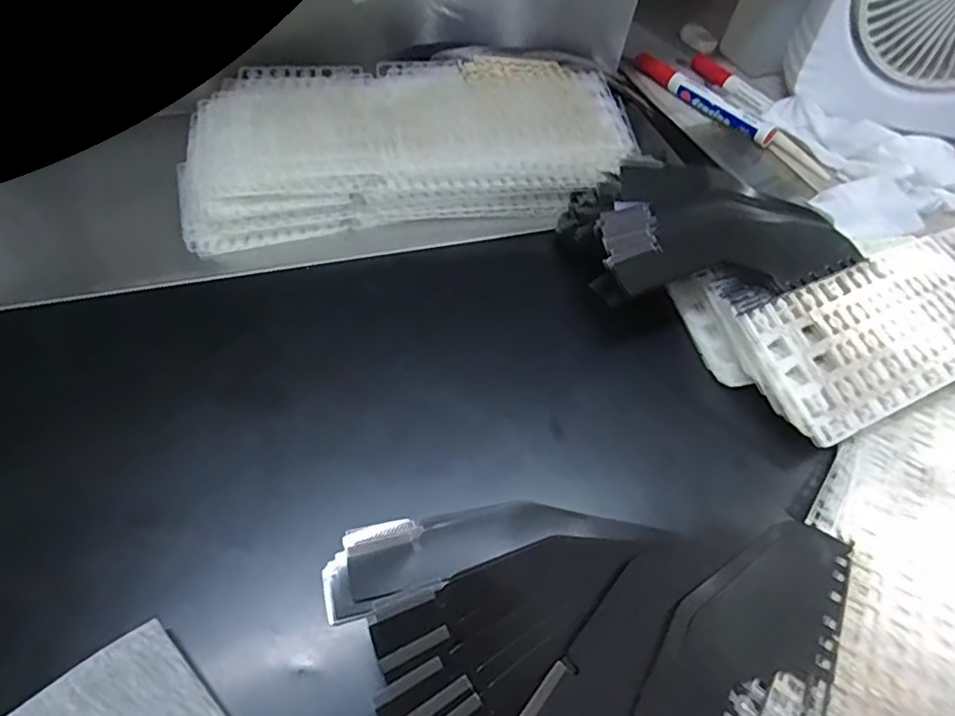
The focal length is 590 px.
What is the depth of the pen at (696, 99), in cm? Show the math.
Edge pixels: (634, 58), (772, 141)
Real size parallel to the image plane ≈ 13.3 cm
Size in the image = √((772 - 634)² + (141 - 58)²) = 161 px
Distance from the camera = focal length · real size / size in the image = 590 · 13.3 / 161 = 48.7 cm
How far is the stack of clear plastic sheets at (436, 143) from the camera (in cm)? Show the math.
Edge pixels: (177, 169), (628, 122)
Real size parallel to the image plane ≈ 28.7 cm
Size in the image = √((628 - 177)² + (169 - 122)²) = 453 px
Distance from the camera = focal length · real size / size in the image = 590 · 28.7 / 453 = 37.4 cm
